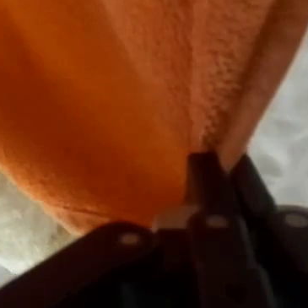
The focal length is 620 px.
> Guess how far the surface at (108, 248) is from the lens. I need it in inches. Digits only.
4.6
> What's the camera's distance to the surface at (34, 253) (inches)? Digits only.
14.9
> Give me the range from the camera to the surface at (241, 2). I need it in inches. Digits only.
5.8
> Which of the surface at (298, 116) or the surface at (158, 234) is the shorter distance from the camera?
surface at (158, 234)
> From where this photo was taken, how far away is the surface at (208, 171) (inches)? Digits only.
6.1
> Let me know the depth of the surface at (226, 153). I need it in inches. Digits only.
6.4
